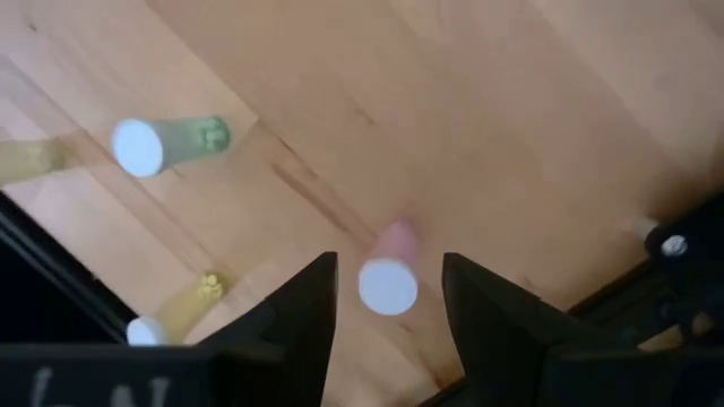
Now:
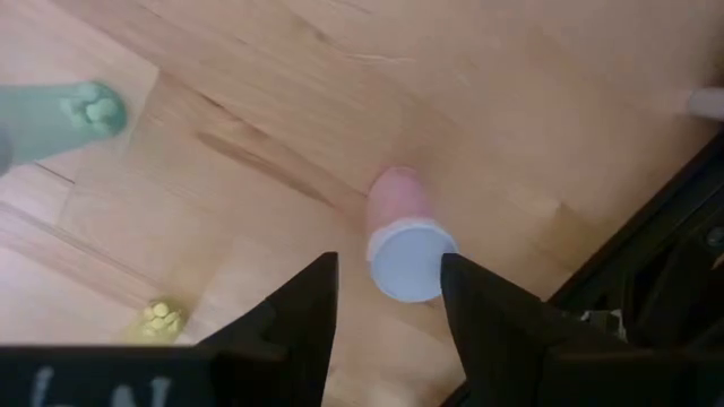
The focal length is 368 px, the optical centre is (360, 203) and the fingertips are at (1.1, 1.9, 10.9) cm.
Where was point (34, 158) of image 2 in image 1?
[174, 163]
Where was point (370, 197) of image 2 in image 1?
[380, 237]
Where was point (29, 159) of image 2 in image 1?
[172, 164]
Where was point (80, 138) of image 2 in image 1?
[199, 151]
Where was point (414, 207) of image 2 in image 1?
[404, 252]
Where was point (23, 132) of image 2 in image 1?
[174, 146]
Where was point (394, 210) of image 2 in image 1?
[390, 251]
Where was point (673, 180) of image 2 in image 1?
[612, 283]
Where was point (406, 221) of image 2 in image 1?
[391, 260]
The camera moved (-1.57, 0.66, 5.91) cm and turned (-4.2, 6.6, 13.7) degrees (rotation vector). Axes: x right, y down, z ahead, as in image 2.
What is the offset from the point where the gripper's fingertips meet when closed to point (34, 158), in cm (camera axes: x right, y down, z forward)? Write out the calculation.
Same point in image 1: (174, 163)
Lens distortion: small
With the camera's turn undone = (174, 163) rotated by (4.2, -6.6, -13.7) degrees = (108, 186)
Parallax in x = 108 − 34 = 74 px
Pixels from centre = 108 − 360 = -252 px
Depth = (focal length × move right − pixels from centre × move ahead) / parallax = (368 × (-1.57) − (-252) × 5.91) / 74 = (-577.76 − (-1489.32)) / 74 = 911.56 / 74 = 12.3 cm
Right of the camera = (x − centre x) × depth / focal length = (34 − 360) × 12.3 / 368 = -10.9 cm
Down from the camera = (y − centre y) × depth / focal length = (158 − 203) × 12.3 / 368 = -1.5 cm
Offset = (right, down, depth) − fingertips = (-10.9, -1.5, 12.3) − (1.1, 1.9, 10.9) = (-12.0, -3.4, 1.4) cm
If I closed now, would that point be between the fingertips? no
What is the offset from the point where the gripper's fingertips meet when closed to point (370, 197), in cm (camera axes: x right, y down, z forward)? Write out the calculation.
Same point in image 1: (380, 237)
Lens distortion: small
With the camera's turn undone = (380, 237) rotated by (4.2, -6.6, -13.7) degrees = (342, 210)
Parallax in x = 342 − 370 = -28 px
Pixels from centre = 342 − 360 = -18 px
Depth = (focal length × move right − pixels from centre × move ahead) / parallax = (368 × (-1.57) − (-18) × 5.91) / (-28) = (-577.76 − (-106.38)) / (-28) = -471.38 / (-28) = 16.8 cm
Right of the camera = (x − centre x) × depth / focal length = (370 − 360) × 16.8 / 368 = 0.5 cm
Down from the camera = (y − centre y) × depth / focal length = (197 − 203) × 16.8 / 368 = -0.3 cm
Offset = (right, down, depth) − fingertips = (0.5, -0.3, 16.8) − (1.1, 1.9, 10.9) = (-0.6, -2.2, 5.9) cm
If I closed now, would that point be between the fingertips? no
